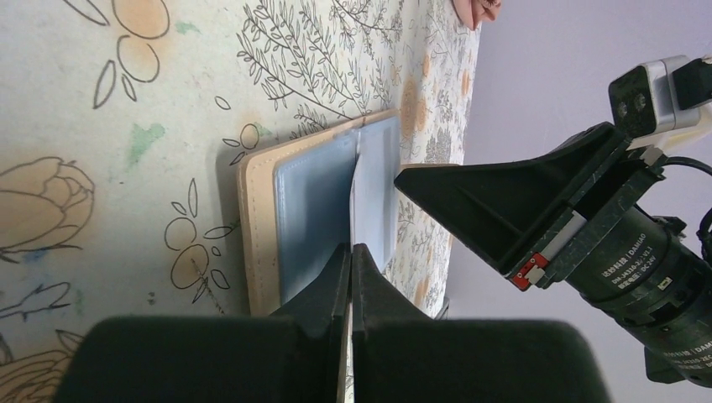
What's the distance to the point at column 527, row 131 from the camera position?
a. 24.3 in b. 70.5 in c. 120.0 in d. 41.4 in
a
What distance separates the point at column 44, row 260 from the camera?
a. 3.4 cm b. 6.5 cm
b
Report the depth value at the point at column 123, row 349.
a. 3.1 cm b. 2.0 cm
a
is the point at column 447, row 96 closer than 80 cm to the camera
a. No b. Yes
b
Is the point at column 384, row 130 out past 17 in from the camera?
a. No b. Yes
a
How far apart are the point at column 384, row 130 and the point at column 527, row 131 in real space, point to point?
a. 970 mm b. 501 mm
b
